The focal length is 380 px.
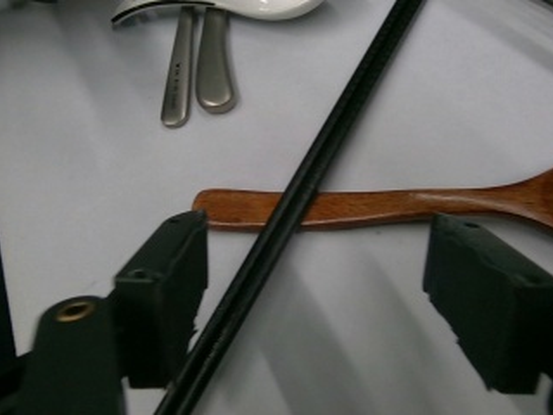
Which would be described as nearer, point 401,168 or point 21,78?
point 401,168

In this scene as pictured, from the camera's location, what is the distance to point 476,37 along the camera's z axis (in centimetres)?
17.0

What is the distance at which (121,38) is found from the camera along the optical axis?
0.705ft

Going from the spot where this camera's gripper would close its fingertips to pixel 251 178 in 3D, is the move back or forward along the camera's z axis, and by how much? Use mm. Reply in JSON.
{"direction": "forward", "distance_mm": 39}

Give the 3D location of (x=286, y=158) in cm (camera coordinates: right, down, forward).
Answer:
(0.4, -2.0, 15.4)

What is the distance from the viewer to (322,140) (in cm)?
14.8

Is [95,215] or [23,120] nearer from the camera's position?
[95,215]

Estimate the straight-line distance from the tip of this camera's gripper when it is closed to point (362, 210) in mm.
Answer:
26

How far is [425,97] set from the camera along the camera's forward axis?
0.517ft

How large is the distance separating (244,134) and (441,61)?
9.4 cm

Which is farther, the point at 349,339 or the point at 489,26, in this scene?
the point at 489,26

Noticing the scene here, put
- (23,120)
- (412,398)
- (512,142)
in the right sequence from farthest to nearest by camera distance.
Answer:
(23,120)
(512,142)
(412,398)

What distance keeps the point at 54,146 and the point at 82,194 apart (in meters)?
0.037

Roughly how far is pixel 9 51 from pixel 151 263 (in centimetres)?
23.4

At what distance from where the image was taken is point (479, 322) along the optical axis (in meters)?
0.070

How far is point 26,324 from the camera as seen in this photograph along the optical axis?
0.450 feet

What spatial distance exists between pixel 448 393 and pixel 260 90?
140 mm

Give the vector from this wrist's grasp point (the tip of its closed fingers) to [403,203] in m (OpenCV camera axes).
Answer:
(0.033, -0.008, 0.013)

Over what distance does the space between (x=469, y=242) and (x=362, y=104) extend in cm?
9.6

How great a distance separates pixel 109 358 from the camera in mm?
54

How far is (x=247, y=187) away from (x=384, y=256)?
0.059 m

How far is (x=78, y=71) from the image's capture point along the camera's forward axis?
0.206 meters

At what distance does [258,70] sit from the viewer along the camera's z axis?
7.23 inches

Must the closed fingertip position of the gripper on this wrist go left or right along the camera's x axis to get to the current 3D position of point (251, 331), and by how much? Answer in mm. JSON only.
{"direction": "left", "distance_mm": 18}

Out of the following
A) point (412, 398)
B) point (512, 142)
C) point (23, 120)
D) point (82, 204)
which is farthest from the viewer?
point (23, 120)

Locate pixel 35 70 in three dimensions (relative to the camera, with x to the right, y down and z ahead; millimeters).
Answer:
(-137, -78, 213)

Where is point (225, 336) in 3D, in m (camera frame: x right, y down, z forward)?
(-0.016, 0.041, 0.120)
